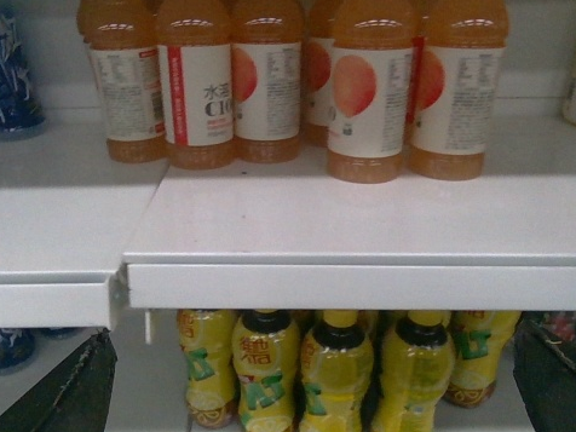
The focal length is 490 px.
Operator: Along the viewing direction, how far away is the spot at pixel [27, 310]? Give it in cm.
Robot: 29.7 cm
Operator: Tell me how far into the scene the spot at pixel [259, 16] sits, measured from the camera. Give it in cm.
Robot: 40.9 cm
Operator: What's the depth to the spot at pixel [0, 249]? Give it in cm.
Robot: 32.4 cm
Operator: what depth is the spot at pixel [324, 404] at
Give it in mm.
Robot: 445 mm
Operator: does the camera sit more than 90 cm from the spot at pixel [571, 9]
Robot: no
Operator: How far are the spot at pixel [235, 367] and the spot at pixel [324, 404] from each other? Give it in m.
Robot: 0.094 m
